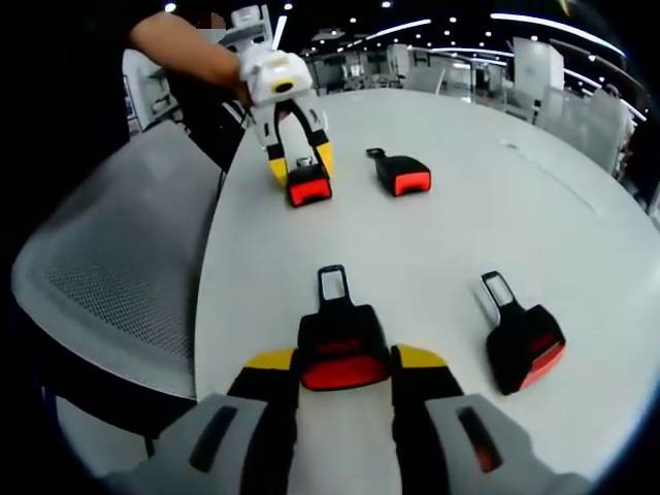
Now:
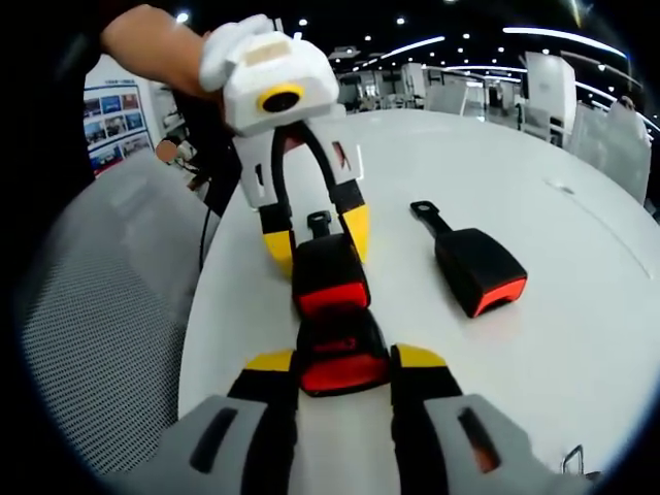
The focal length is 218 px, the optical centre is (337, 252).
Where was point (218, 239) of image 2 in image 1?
[228, 184]
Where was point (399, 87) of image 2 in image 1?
[384, 67]
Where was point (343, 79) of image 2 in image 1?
[328, 60]
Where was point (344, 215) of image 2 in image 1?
[317, 147]
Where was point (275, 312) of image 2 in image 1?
[276, 208]
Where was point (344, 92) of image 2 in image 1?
[327, 74]
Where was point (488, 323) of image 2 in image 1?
[411, 204]
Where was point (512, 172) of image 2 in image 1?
[461, 134]
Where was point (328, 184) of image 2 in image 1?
[306, 132]
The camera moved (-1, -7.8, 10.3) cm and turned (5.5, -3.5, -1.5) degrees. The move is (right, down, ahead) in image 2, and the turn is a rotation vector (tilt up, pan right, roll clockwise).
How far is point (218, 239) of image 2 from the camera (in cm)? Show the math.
Match in image 1: (228, 184)
Lens distortion: too large to triangulate
Depth by eye ≈ 27.3 cm
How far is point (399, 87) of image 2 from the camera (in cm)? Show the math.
Match in image 1: (384, 67)
Lens distortion: too large to triangulate
Depth by eye ≈ 440.0 cm
